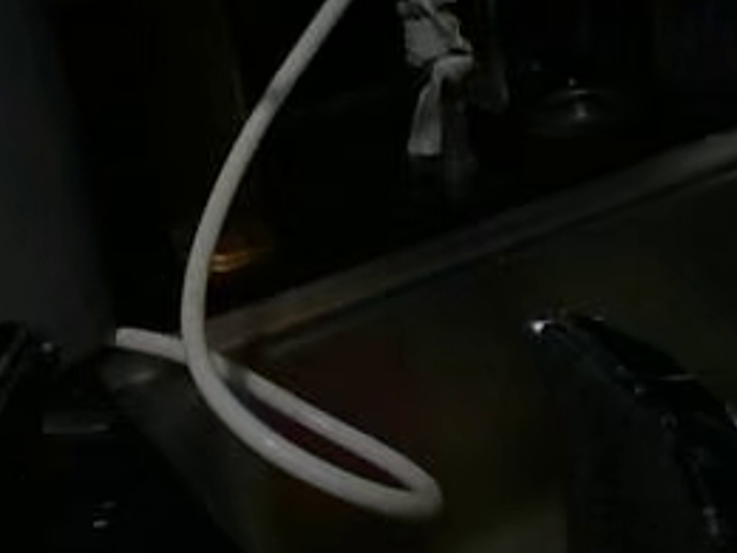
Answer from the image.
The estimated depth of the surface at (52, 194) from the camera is 52 centimeters.
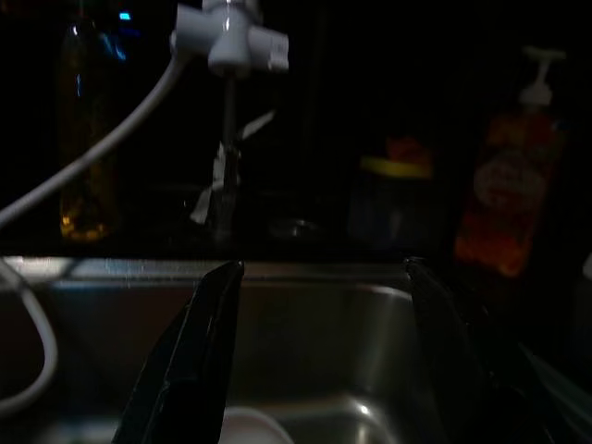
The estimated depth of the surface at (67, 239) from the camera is 42 centimeters.
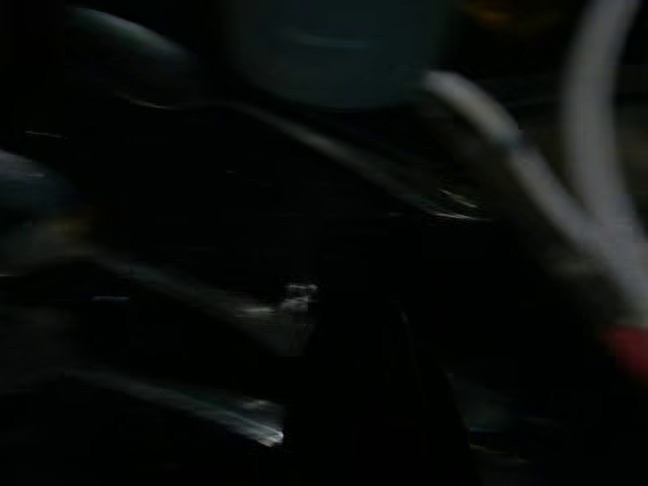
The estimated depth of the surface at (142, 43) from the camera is 16 centimeters.
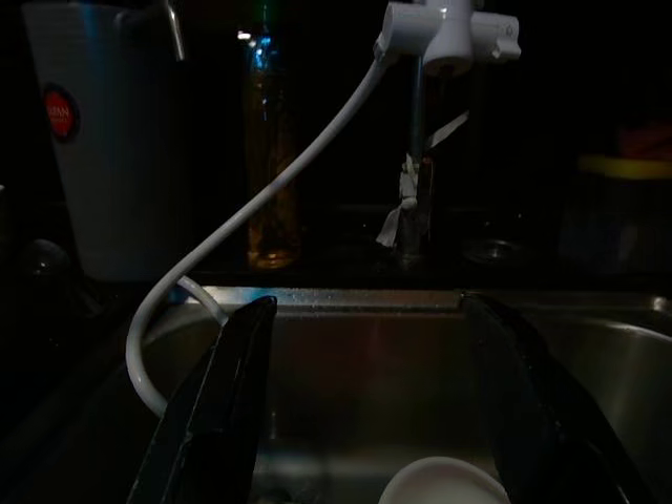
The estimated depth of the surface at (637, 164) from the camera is 43 centimeters.
